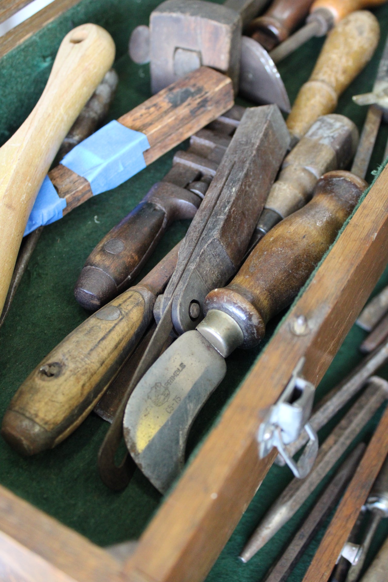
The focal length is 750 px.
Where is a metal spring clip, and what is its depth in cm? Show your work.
Location: (291, 423)
Edge pixels: (294, 475), (301, 358)
Apparent size = √((301 - 294)² + (475 - 358)²) = 117 px
Actual size ≈ 5.7 cm
Depth = focal length × actual size / apparent size = 750 × 5.7 / 117 = 36.5 cm
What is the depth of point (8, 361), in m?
0.459
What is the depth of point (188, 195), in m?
0.503
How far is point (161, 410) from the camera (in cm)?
40.2
